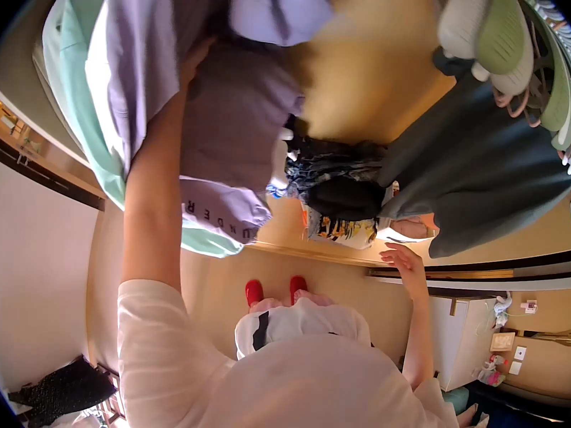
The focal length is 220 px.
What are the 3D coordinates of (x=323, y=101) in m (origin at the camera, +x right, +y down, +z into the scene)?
(0.143, -0.431, 0.755)

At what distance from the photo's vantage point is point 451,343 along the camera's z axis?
0.806 metres

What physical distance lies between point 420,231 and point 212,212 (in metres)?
0.813

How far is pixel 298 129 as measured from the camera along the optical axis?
90.5 centimetres

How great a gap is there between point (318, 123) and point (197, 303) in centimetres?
115.9

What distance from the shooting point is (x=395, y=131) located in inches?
30.40

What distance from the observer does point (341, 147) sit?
94.7 cm

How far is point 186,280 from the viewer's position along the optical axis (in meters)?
1.189

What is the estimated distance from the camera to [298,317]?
0.464 metres

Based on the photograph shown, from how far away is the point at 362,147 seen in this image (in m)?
0.918

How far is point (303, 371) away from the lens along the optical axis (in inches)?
9.00

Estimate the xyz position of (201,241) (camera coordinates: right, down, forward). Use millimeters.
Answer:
(-194, 62, 481)

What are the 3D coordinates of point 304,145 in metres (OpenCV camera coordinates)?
(0.080, -0.294, 0.911)

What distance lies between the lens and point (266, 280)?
142.3 cm
